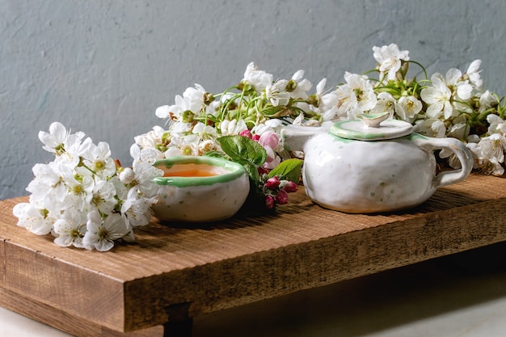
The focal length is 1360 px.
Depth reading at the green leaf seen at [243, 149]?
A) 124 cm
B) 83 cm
A
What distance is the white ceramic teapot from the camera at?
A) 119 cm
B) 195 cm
A
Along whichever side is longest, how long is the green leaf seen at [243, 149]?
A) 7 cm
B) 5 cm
B
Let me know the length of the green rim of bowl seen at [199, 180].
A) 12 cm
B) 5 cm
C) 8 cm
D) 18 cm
C
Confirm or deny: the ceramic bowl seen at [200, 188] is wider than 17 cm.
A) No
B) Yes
A
